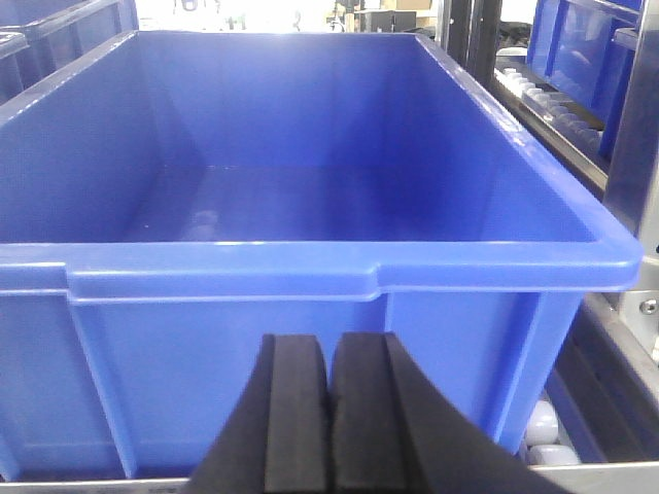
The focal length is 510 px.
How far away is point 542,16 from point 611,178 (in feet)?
2.414

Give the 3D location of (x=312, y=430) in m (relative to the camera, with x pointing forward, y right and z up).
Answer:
(0.080, -0.003, -0.031)

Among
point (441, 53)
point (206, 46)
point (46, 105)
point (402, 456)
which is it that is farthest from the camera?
point (206, 46)

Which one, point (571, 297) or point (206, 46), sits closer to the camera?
point (571, 297)

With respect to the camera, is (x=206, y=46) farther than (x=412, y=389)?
Yes

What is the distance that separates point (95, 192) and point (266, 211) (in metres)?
0.184

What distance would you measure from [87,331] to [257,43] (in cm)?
45.4

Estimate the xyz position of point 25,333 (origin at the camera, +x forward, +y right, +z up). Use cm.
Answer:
(23.5, -13.9, -4.7)

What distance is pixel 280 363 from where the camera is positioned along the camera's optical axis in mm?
98

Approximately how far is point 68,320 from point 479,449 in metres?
0.210

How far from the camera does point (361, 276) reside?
0.703 feet

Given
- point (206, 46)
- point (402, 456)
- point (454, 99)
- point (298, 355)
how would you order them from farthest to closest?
1. point (206, 46)
2. point (454, 99)
3. point (298, 355)
4. point (402, 456)

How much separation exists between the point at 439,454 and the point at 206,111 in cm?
61.3

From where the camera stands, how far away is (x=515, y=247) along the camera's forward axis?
0.223m

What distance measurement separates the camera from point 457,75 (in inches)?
17.82

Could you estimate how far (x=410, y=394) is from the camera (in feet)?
0.285

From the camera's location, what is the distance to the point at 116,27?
86.6 cm

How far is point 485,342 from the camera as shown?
0.253 m

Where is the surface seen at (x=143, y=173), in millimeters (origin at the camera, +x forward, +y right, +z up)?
(588, -212, 65)

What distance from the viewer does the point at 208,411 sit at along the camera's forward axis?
0.881 feet

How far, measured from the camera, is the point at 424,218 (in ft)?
1.761

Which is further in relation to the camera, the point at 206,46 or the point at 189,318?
the point at 206,46
